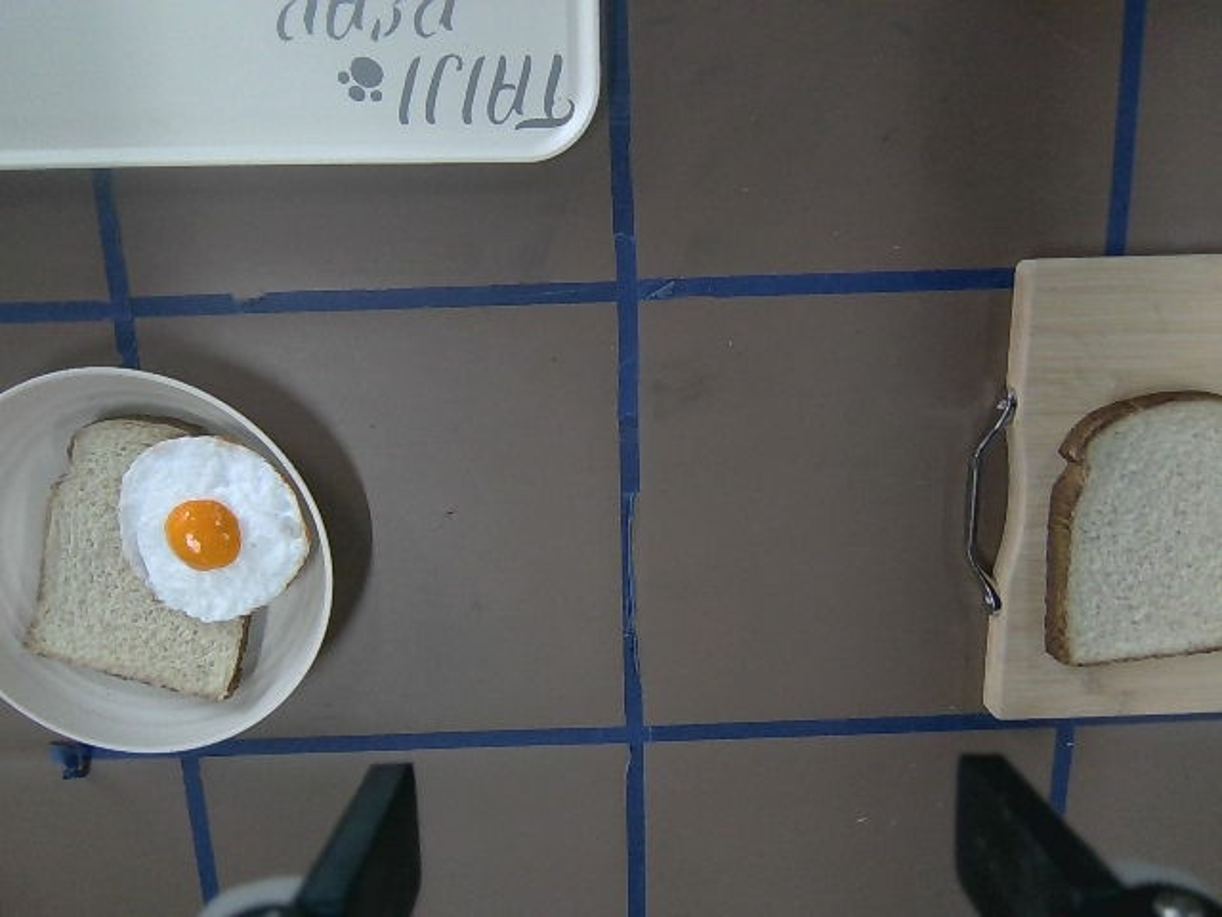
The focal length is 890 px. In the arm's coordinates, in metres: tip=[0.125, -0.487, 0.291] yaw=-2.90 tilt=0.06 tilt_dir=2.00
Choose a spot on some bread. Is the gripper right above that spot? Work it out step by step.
Bread: pixel (1135, 511)
Where the gripper would land: (633, 475)
Offset right in the image ≈ 0.242 m
Offset up in the image ≈ -0.021 m
Image right, in the arm's axes = (cos(yaw), sin(yaw)) = (cos(-2.90), sin(-2.90)) = (-0.971, -0.239)
Image up, in the arm's axes = (-sin(yaw), cos(yaw)) = (0.239, -0.971)
Move = offset right × image right + offset up × image up = 0.242 × (-0.971, -0.239) + (-0.021) × (0.239, -0.971) = (-0.240, -0.037) m
New position = tip + move = (0.125, -0.487) + (-0.240, -0.037) = (-0.115, -0.524) m
Distance to move = √((-0.240)² + (-0.037)²) = 0.243 m
Lined up (within 0.02 m)? 0.243 ≥ 0.02, so no
